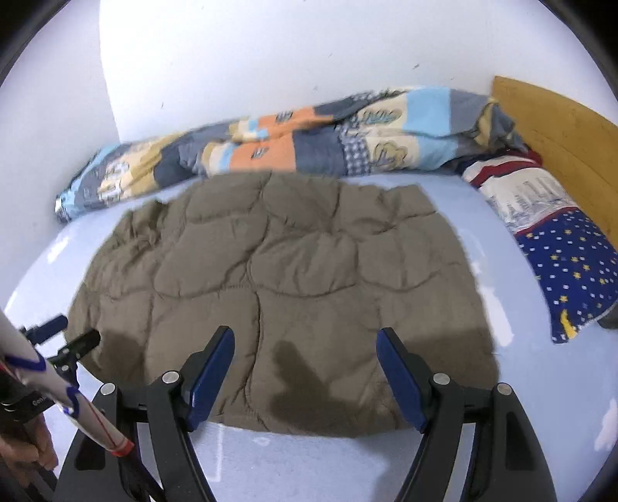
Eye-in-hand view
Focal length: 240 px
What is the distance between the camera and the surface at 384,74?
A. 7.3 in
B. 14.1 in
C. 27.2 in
C
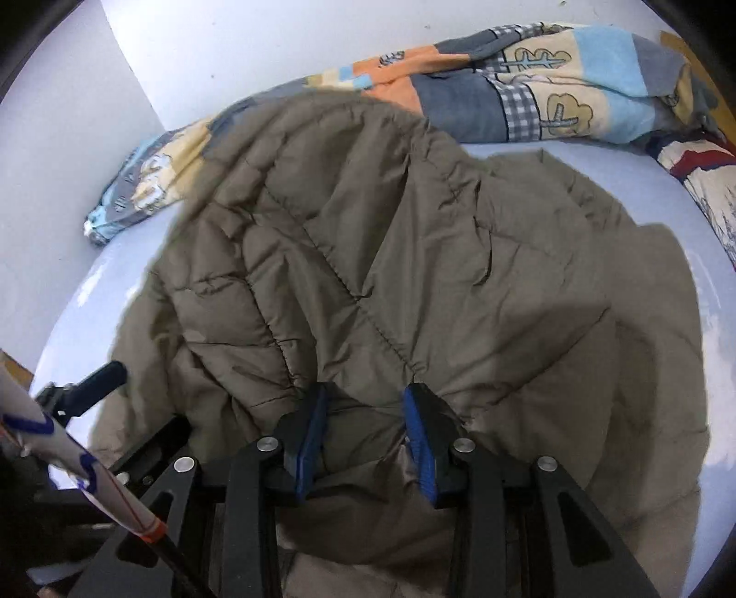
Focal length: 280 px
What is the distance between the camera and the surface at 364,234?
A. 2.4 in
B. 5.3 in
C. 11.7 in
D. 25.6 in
B
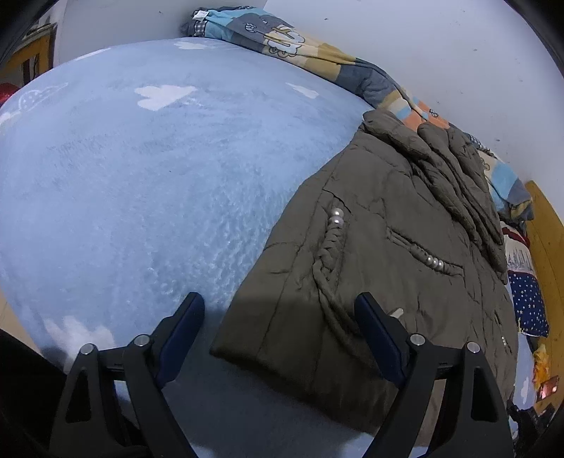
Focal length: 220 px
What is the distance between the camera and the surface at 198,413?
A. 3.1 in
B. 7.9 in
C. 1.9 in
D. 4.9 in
A
